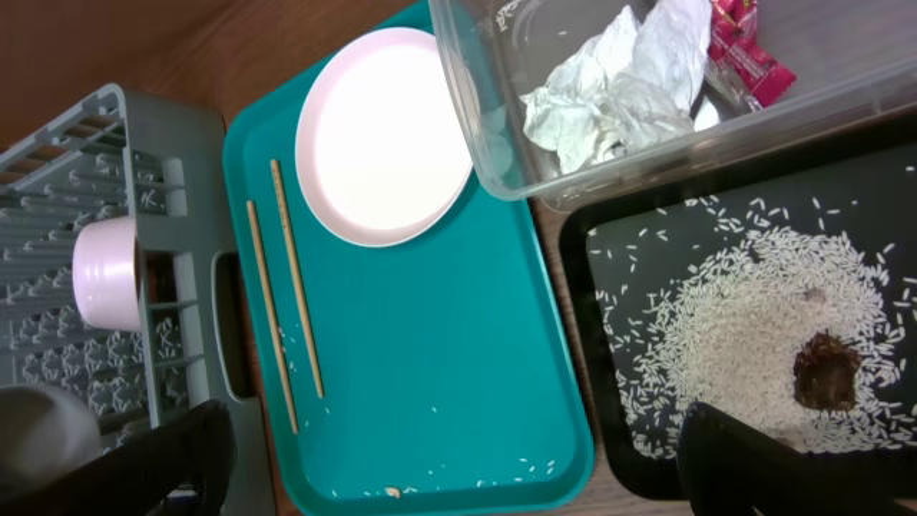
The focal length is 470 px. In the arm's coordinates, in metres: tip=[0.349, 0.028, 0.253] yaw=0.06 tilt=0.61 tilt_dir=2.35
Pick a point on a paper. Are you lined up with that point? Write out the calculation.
Paper: pixel (609, 106)
Where the gripper would land, going straight down: (608, 314)
Offset right in the picture ≈ 0.004 m
Offset up in the picture ≈ 0.134 m
Picture right, in the arm's axes = (cos(yaw), sin(yaw)) = (cos(0.06), sin(0.06)) = (0.998, 0.060)
Picture up, in the arm's axes = (-sin(yaw), cos(yaw)) = (-0.060, 0.998)
Move = offset right * picture right + offset up * picture up = 0.004 * (0.998, 0.060) + 0.134 * (-0.060, 0.998) = (-0.004, 0.134) m
Target = tip + move = (0.349, 0.028) + (-0.004, 0.134) = (0.345, 0.162) m
Length of the move = sqrt((-0.004)^2 + 0.134^2) = 0.134 m
Lined up (within 0.02 m)? 0.134 >= 0.02, so no
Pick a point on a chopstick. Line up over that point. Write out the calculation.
Chopstick: pixel (275, 164)
Where the gripper would land, going straight down: (608, 314)
Offset right in the picture ≈ -0.322 m
Offset up in the picture ≈ 0.134 m
Picture right, in the arm's axes = (cos(yaw), sin(yaw)) = (cos(0.06), sin(0.06)) = (0.998, 0.060)
Picture up, in the arm's axes = (-sin(yaw), cos(yaw)) = (-0.060, 0.998)
Move = offset right * picture right + offset up * picture up = -0.322 * (0.998, 0.060) + 0.134 * (-0.060, 0.998) = (-0.329, 0.114) m
Target = tip + move = (0.349, 0.028) + (-0.329, 0.114) = (0.020, 0.142) m
Length of the move = sqrt((-0.329)^2 + 0.114^2) = 0.348 m
Already lined up (within 0.02 m)? 0.348 >= 0.02, so no
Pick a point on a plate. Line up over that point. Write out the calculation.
Plate: pixel (383, 158)
Where the gripper would land, going straight down: (608, 314)
Offset right in the picture ≈ -0.191 m
Offset up in the picture ≈ 0.127 m
Picture right, in the arm's axes = (cos(yaw), sin(yaw)) = (cos(0.06), sin(0.06)) = (0.998, 0.060)
Picture up, in the arm's axes = (-sin(yaw), cos(yaw)) = (-0.060, 0.998)
Move = offset right * picture right + offset up * picture up = -0.191 * (0.998, 0.060) + 0.127 * (-0.060, 0.998) = (-0.198, 0.115) m
Target = tip + move = (0.349, 0.028) + (-0.198, 0.115) = (0.151, 0.143) m
Length of the move = sqrt((-0.198)^2 + 0.115^2) = 0.229 m
Already lined up (within 0.02 m)? 0.229 >= 0.02, so no
